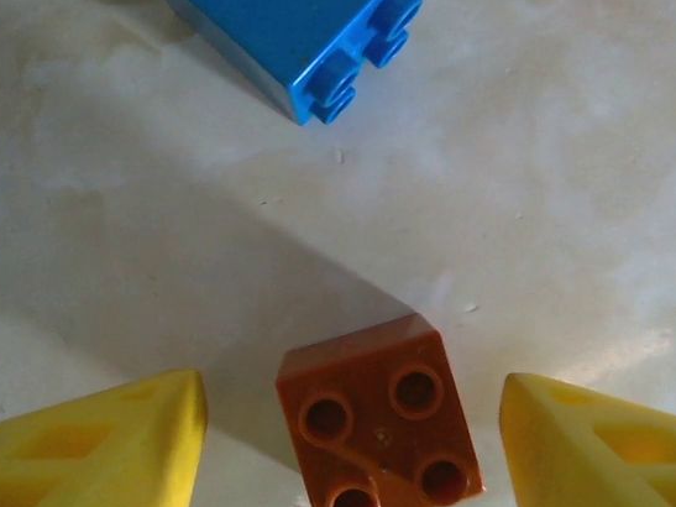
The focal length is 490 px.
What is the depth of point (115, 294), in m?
0.10
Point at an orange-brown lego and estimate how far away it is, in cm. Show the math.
Pixel: (372, 407)
Endpoints: (296, 449), (458, 401)
Size in pixels = √((458 − 296)² + (449 − 401)²) = 169 px
Actual size ≈ 3.0 cm
Distance from the camera = focal length × actual size ÷ size in pixels = 490 × 3.0 ÷ 169 = 8.7 cm
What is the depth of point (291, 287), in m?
0.11
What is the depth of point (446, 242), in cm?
10.8
